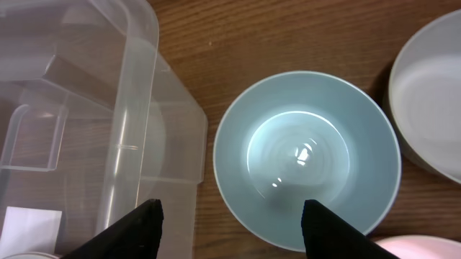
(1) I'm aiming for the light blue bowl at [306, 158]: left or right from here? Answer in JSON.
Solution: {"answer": "right"}
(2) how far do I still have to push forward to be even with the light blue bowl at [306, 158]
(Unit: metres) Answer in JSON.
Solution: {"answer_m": 0.099}
